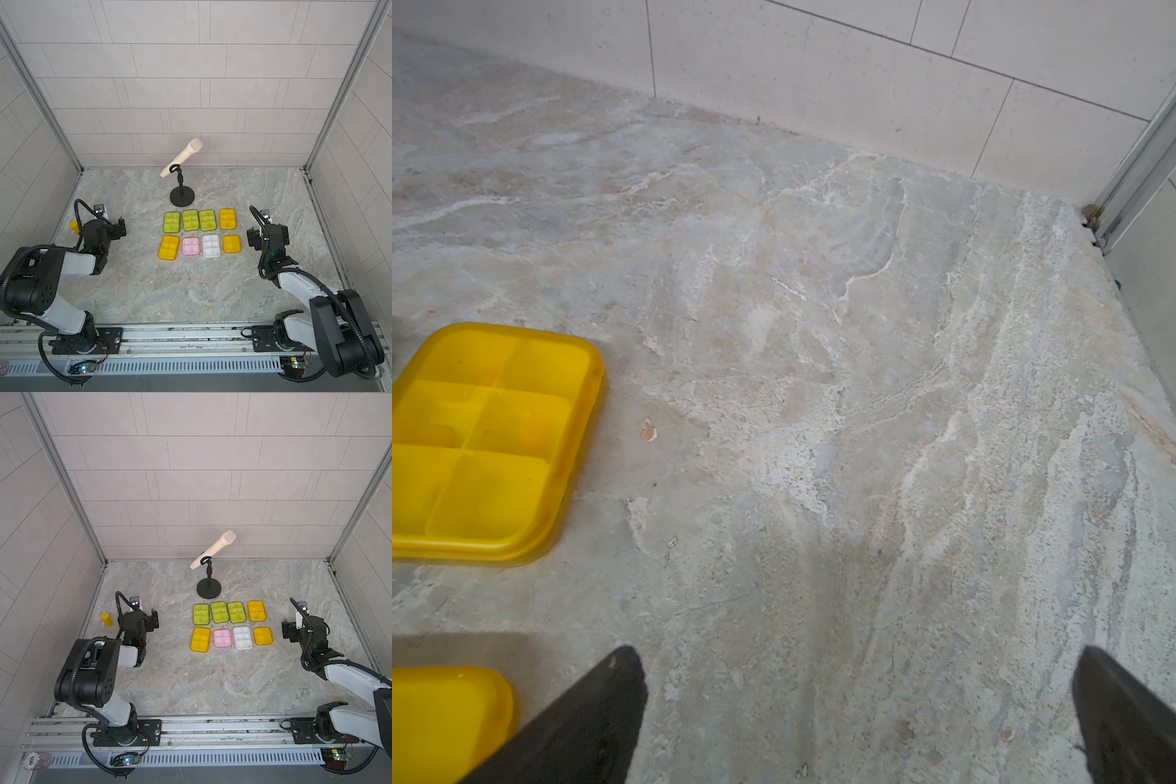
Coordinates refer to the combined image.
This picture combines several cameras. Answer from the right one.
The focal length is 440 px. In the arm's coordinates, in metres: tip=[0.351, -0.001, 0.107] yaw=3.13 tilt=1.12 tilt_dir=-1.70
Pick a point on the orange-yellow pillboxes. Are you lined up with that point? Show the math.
Orange-yellow pillboxes: at (466, 444)
Spot straight below the gripper: (794, 714)
Error right in the image ≈ -0.141 m
Error up in the image ≈ 0.079 m
Image right, in the arm's axes = (cos(yaw), sin(yaw)) = (cos(3.13), sin(3.13)) = (-1.000, 0.012)
Image up, in the arm's axes = (-sin(yaw), cos(yaw)) = (-0.012, -1.000)
Move = error right × image right + error up × image up = -0.141 × (-1.000, 0.012) + 0.079 × (-0.012, -1.000) = (0.140, -0.081) m
Target = tip + move = (0.351, -0.001) + (0.140, -0.081) = (0.491, -0.082) m
Length of the move = √(0.140² + (-0.081)²) = 0.162 m
Lined up (within 0.02 m)? 0.162 ≥ 0.02, so no
